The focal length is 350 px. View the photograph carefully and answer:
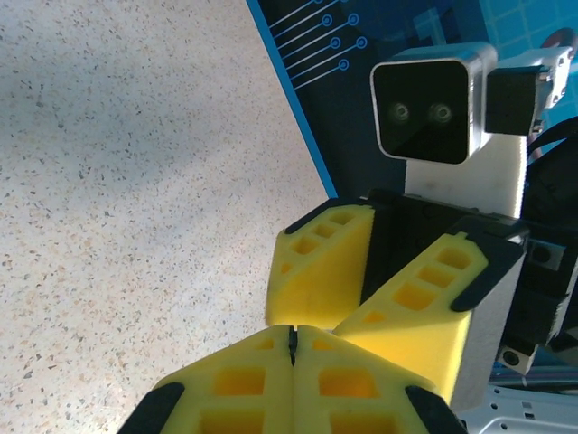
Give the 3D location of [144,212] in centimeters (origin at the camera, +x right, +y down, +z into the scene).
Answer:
(-11.8, -0.4, 28.7)

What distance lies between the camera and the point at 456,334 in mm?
94

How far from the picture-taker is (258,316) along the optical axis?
376 millimetres

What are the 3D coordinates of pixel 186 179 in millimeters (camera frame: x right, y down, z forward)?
(-98, -35, 336)

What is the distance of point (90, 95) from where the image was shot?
271 millimetres

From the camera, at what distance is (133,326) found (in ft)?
0.828

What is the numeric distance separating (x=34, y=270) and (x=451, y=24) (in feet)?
1.928

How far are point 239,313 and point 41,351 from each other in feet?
0.586

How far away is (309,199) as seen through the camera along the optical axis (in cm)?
55.4

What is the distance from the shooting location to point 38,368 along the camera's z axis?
198 mm

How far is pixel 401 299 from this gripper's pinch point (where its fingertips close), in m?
0.038

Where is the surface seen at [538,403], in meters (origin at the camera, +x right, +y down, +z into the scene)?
(0.252, 0.189, 0.351)

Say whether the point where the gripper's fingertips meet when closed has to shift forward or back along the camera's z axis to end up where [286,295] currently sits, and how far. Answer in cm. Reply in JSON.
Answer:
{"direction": "forward", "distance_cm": 3.0}

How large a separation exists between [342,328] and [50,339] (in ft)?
0.640

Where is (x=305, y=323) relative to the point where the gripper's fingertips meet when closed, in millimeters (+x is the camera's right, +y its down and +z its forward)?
(5, 7, 42)

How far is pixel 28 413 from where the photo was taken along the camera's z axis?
189mm

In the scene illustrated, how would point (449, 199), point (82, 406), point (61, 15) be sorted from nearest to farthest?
point (449, 199) → point (82, 406) → point (61, 15)

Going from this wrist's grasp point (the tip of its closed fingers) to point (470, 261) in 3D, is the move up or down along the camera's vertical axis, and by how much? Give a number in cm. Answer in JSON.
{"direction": "up", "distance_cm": 1.9}

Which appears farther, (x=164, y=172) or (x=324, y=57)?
(x=324, y=57)

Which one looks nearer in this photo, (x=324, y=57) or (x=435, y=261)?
(x=435, y=261)

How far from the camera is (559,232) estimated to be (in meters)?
0.134

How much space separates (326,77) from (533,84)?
1.735ft

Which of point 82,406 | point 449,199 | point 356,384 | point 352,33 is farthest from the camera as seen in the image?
point 352,33

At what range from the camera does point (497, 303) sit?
0.106 m

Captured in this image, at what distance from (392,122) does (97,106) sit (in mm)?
234

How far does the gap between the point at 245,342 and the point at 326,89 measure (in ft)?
1.969

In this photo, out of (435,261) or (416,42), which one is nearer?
(435,261)
